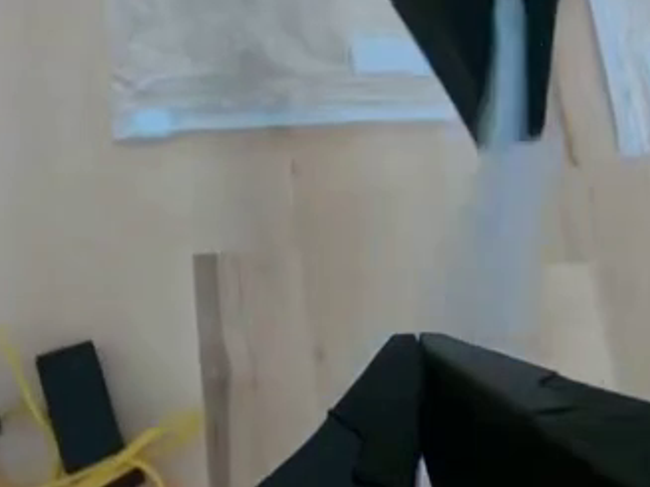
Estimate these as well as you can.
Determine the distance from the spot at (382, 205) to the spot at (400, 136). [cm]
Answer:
3.4 cm
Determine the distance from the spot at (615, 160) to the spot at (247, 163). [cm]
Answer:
17.5 cm
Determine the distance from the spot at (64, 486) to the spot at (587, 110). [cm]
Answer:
27.7 cm
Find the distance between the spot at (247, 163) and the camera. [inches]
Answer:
10.8 in
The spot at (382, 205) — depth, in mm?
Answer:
279 mm
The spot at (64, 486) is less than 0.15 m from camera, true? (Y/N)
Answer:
N
